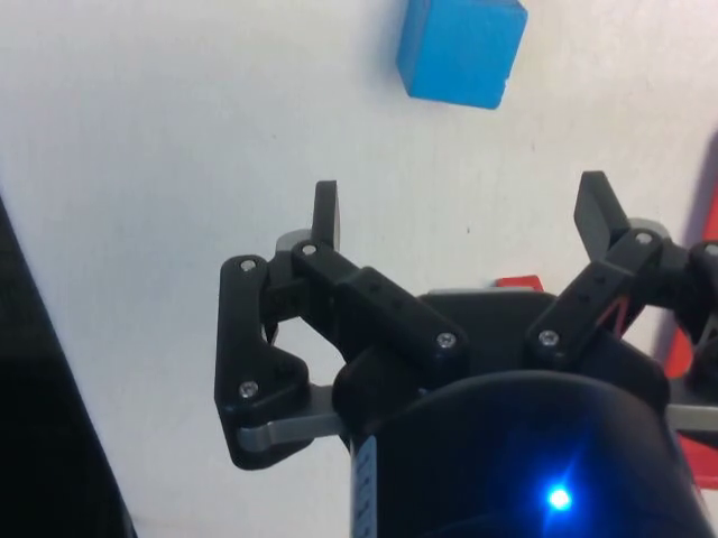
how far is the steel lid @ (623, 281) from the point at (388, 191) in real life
I don't see any steel lid in this image.
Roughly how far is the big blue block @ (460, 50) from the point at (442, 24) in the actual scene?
Best guess: 0.016 metres.
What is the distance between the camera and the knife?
I don't see the knife anywhere in the frame.
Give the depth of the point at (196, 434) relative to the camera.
I'd say 0.564 metres.
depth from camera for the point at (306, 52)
I'd estimate 0.379 metres.
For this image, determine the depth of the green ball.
I can't find the green ball in this picture.
